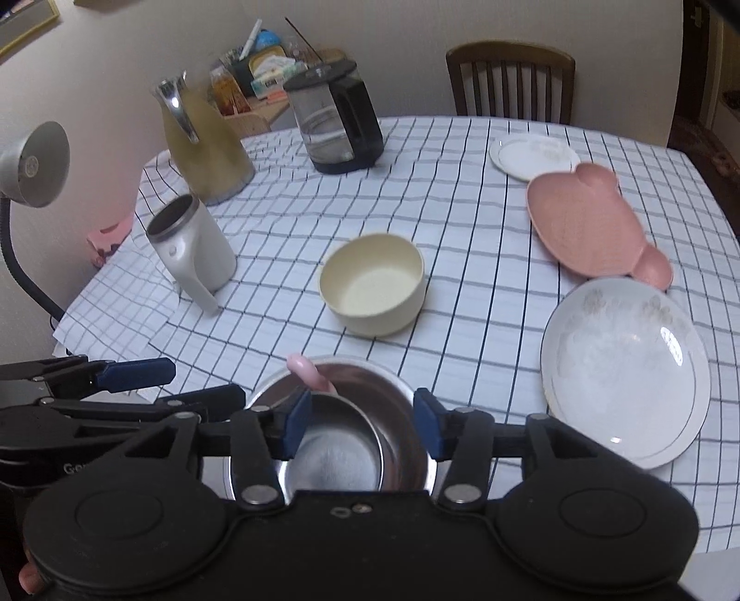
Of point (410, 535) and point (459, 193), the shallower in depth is point (410, 535).
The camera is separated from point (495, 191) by 442 mm.
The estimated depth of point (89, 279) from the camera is 682 mm.
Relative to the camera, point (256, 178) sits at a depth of 630 mm.
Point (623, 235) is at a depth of 332 mm.
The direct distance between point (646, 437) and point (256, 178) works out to 735 mm.
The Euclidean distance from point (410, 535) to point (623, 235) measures 449 mm.
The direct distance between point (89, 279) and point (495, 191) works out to 930 mm.
